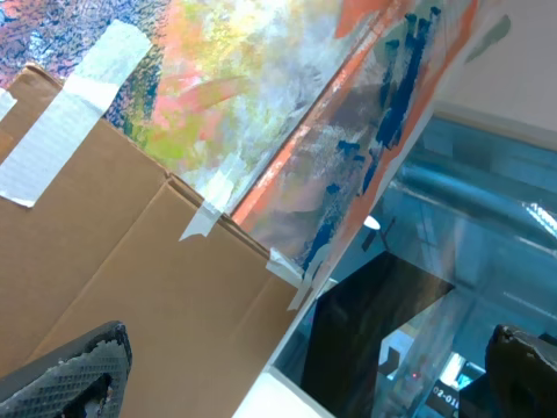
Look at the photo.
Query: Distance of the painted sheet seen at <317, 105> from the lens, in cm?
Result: Close to 71.9 centimeters.
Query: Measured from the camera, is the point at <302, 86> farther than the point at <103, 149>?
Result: yes
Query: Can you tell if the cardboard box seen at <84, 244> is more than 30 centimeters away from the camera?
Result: yes
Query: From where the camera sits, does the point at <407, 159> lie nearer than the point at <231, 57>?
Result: no
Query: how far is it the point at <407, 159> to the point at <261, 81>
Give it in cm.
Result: Roughly 69.6 centimeters in a straight line.
